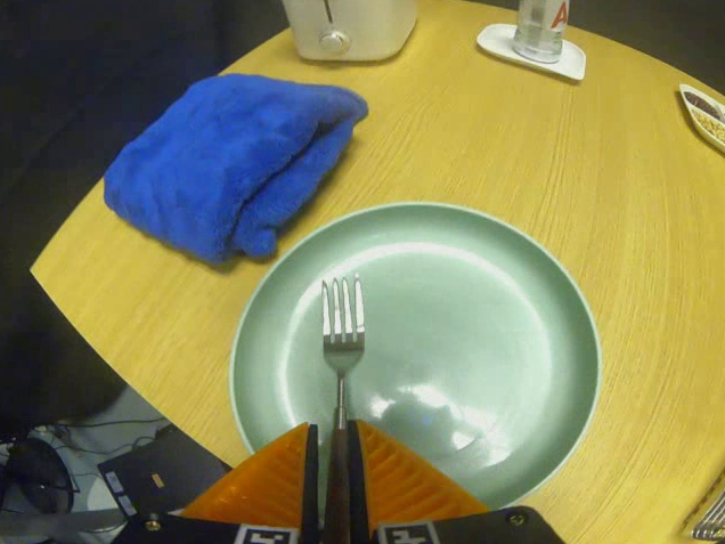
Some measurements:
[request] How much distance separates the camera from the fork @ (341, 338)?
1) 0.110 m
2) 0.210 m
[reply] 2
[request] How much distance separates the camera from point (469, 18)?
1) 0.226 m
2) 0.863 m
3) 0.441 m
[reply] 3
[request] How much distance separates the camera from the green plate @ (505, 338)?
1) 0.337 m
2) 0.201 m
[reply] 2
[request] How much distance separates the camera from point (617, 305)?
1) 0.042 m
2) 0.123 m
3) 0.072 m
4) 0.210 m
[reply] 4
